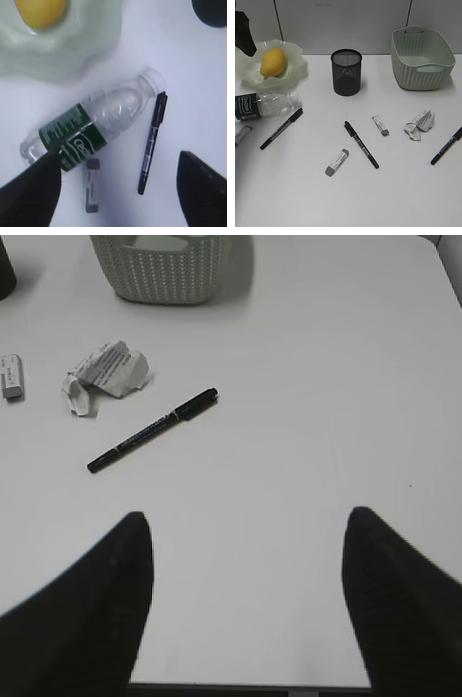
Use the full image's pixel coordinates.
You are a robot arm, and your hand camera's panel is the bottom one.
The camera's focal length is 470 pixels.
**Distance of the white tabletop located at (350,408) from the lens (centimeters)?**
Estimated at 45.2 centimeters.

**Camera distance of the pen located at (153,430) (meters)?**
About 0.425 meters from the camera.

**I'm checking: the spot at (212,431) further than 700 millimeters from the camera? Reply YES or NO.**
NO

